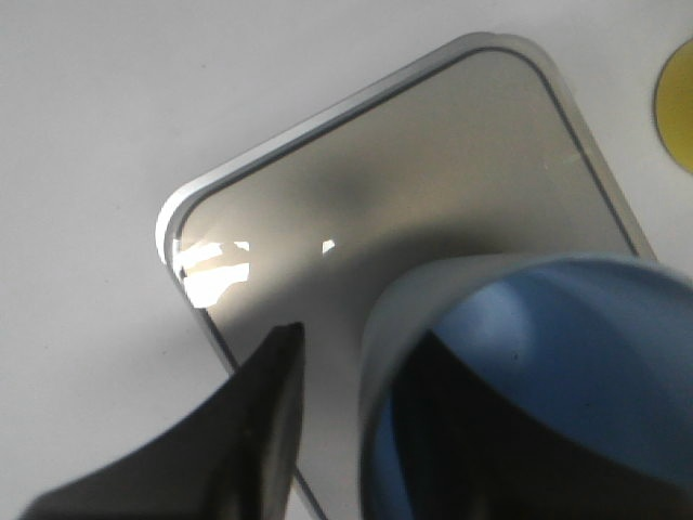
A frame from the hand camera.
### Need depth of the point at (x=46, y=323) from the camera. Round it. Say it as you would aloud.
Nineteen centimetres

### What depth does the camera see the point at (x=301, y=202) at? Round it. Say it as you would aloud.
Sixteen centimetres

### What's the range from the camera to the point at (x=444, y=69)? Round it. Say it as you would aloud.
Seventeen centimetres

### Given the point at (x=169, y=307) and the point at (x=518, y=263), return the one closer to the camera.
The point at (x=518, y=263)

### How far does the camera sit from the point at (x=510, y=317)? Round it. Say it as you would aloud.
Nineteen centimetres

